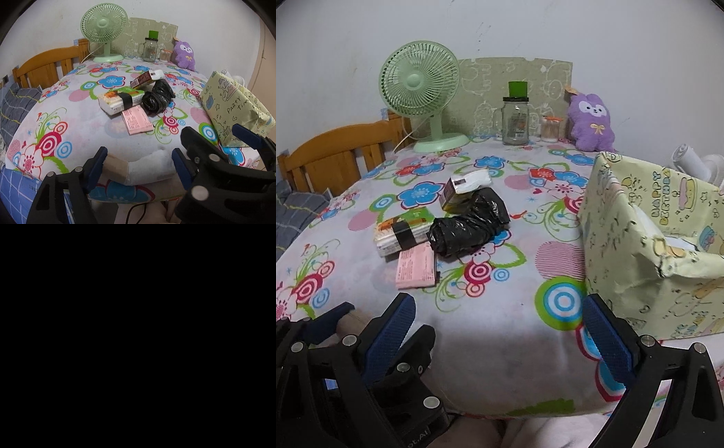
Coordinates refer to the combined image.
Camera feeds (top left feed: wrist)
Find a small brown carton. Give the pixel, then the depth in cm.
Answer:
(142, 81), 21.5 cm

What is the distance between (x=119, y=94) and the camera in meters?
0.171

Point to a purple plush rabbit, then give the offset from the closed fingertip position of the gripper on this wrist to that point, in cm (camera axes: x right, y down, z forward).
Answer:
(185, 55), offset (27.0, -41.6, 36.5)

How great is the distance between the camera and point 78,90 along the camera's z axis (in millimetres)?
238

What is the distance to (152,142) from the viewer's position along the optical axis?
0.492 feet

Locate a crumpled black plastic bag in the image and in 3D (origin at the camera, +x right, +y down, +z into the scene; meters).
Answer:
(158,99), at (0.031, -0.034, 0.171)

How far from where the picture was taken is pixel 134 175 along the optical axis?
99 mm

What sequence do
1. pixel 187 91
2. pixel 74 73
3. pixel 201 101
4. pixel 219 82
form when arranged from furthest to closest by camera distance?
pixel 74 73 → pixel 187 91 → pixel 201 101 → pixel 219 82

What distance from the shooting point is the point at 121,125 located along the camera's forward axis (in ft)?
0.546

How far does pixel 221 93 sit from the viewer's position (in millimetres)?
161

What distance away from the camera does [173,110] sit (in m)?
0.211

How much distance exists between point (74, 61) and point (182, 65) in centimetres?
70.6

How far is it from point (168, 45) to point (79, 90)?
0.628 m

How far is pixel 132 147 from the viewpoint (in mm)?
141

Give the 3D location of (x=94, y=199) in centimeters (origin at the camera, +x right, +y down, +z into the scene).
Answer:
(-5.1, 9.2, 9.0)

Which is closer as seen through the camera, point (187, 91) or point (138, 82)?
point (138, 82)

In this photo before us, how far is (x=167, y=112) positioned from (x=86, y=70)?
0.363m

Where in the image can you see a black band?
[127, 101]

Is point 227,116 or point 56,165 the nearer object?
point 56,165

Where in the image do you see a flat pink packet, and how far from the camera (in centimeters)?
[137, 121], 16.4 centimeters

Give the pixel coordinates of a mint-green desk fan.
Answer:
(104, 25)

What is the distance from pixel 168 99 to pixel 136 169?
0.488 feet

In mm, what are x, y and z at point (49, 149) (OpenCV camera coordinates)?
(-135, 43, 114)
